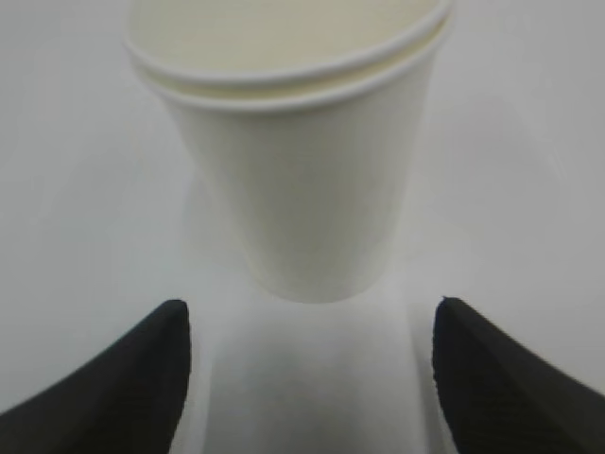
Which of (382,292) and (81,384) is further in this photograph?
(382,292)

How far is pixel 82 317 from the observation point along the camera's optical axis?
153mm

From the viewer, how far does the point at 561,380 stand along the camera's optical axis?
3.12 inches

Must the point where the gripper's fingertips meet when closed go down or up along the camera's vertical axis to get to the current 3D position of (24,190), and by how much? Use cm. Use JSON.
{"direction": "up", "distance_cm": 4.2}

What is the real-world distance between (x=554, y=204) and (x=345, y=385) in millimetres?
122

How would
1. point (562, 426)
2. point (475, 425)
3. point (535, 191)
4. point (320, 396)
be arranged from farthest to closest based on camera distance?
point (535, 191)
point (320, 396)
point (475, 425)
point (562, 426)

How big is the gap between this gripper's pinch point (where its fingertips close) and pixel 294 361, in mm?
28

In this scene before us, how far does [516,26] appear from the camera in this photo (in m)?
0.324

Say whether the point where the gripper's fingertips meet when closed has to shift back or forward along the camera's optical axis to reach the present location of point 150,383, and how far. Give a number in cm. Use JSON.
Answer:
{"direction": "back", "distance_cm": 2.4}

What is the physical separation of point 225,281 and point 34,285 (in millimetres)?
65

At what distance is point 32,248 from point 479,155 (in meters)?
0.193

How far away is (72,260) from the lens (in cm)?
17.0

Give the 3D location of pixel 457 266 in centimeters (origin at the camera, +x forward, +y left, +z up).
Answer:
(17.2, -5.6, -1.9)

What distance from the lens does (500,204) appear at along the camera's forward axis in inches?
7.72

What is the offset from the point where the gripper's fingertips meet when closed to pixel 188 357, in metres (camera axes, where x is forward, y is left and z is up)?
(-0.001, 0.032, -0.004)

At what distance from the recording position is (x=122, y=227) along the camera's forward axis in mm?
183

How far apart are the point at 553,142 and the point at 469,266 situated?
0.319 feet

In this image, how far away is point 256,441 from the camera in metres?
0.128

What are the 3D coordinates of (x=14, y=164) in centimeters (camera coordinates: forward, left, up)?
(20.8, 12.9, 2.2)

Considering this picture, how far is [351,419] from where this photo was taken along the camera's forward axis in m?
0.132

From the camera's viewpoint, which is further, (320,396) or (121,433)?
(320,396)

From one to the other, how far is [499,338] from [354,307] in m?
0.070

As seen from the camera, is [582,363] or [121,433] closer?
[121,433]

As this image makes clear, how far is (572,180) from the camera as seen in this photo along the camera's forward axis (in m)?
0.208

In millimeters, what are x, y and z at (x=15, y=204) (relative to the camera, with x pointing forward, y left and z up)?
(190, 118, 4)

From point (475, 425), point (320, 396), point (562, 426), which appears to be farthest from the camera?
point (320, 396)
